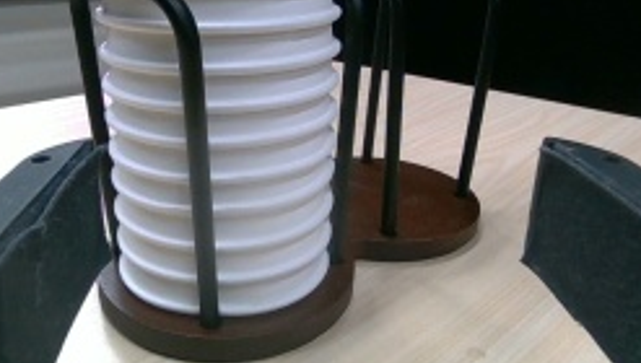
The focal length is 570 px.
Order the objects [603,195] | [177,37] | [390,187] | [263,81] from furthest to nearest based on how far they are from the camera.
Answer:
[390,187], [263,81], [177,37], [603,195]

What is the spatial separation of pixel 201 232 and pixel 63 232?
0.096 m

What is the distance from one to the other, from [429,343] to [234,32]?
13.4 cm

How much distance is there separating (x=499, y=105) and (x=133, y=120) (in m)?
0.426

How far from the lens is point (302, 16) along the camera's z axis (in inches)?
6.82

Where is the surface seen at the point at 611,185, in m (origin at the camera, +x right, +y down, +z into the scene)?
(0.040, 0.000, 0.082)

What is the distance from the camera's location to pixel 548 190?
0.316 feet

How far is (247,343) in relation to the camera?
0.644 ft

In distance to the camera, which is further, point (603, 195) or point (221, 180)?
point (221, 180)

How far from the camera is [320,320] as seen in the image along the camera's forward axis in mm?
211

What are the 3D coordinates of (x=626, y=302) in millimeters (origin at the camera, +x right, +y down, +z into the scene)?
(40, 16, 80)

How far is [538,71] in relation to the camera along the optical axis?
123.2 cm

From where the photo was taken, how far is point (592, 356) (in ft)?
0.711

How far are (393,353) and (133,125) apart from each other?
121 millimetres

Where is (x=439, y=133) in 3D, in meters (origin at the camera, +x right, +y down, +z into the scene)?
(0.091, -0.038, 0.450)

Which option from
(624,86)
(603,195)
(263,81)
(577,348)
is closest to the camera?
(603,195)

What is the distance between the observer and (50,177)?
82 mm

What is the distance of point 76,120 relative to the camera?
0.449 m

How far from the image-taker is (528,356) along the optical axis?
21.6 cm

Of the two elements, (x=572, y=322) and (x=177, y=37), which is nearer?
(x=177, y=37)

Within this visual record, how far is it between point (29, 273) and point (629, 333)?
0.260 feet

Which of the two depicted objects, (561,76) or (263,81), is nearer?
(263,81)

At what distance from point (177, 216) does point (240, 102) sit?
46 millimetres
